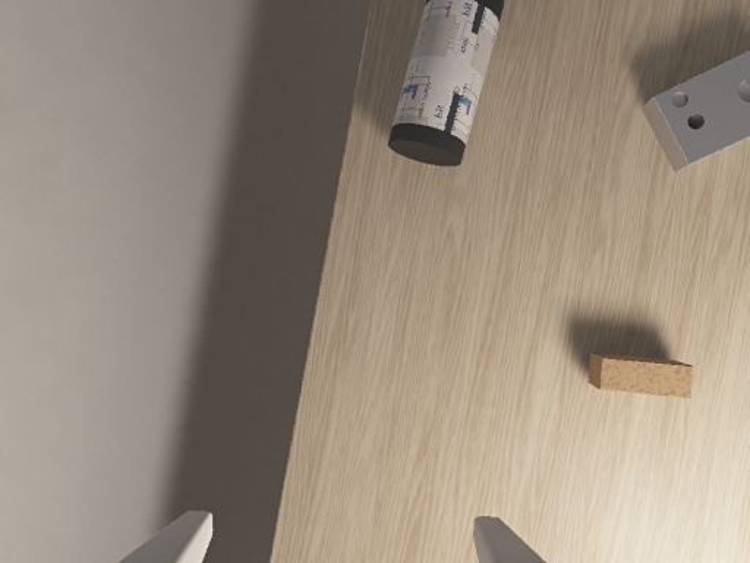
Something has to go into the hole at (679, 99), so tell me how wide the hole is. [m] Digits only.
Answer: 0.013
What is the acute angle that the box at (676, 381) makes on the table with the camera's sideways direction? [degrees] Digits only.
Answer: 5
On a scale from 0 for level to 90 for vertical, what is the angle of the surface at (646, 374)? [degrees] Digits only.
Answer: 0
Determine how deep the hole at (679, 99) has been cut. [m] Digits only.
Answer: 0.004
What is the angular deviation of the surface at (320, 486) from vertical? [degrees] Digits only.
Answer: 90
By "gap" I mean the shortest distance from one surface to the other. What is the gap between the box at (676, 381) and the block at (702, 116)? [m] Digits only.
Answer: 0.166
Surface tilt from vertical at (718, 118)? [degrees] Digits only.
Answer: 90
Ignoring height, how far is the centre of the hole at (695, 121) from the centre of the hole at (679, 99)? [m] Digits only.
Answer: 0.023
